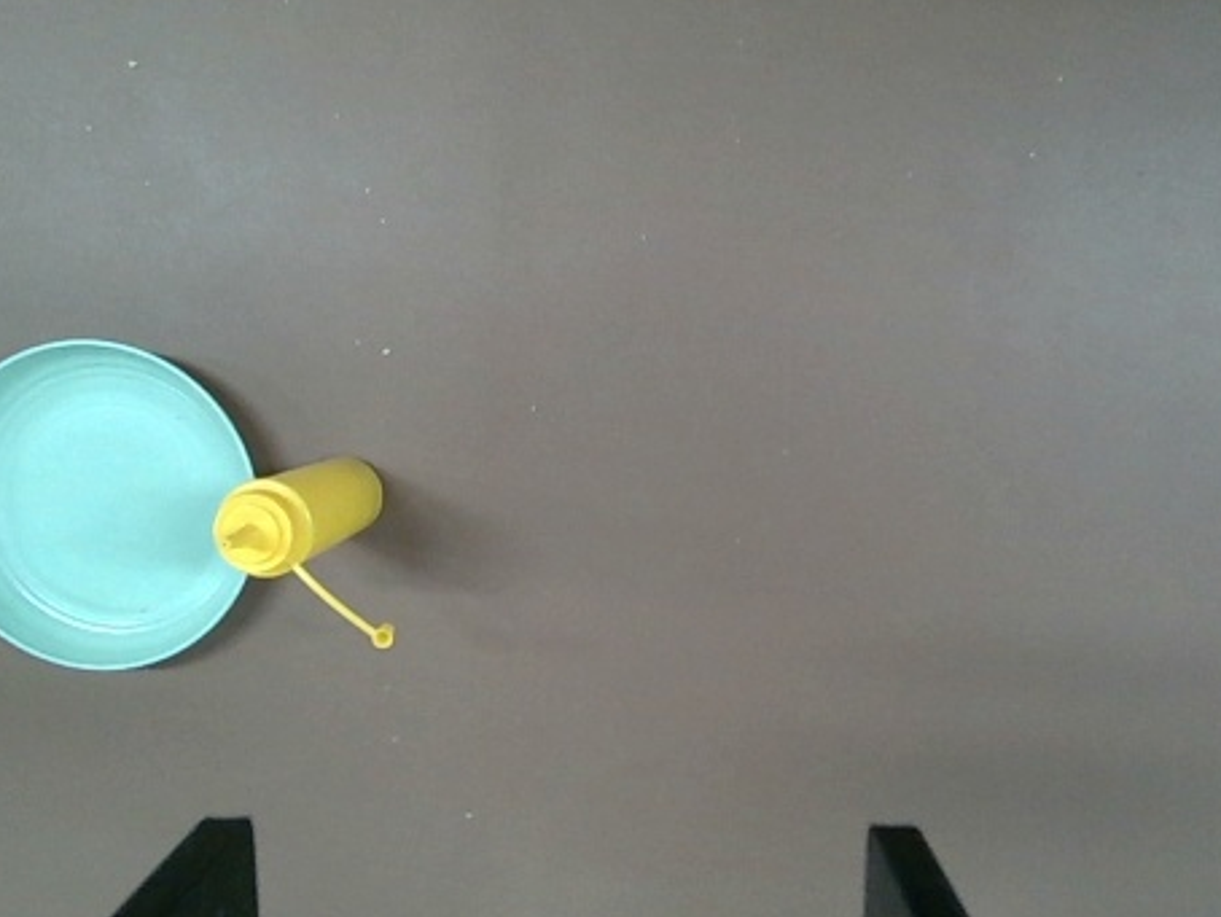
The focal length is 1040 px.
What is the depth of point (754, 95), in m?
0.607
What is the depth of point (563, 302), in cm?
62.0
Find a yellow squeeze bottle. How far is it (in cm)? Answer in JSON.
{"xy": [275, 520], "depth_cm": 48.4}
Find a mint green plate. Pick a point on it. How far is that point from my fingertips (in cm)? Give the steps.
Where the fingertips would meet: at (570, 848), depth: about 16.4 cm
Mint green plate: at (84, 463), depth: about 63.1 cm
Ahead = object depth - fingertip depth = 63.1 - 16.4 = 46.7 cm
Right of the fingertips: about -32.7 cm
Down from the fingertips: about -6.3 cm
Straight-line distance = sqrt(ahead^2 + right^2 + down^2) = sqrt(46.7^2 + (-32.7)^2 + (-6.3)^2) = 57.4 cm
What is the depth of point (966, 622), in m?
0.636
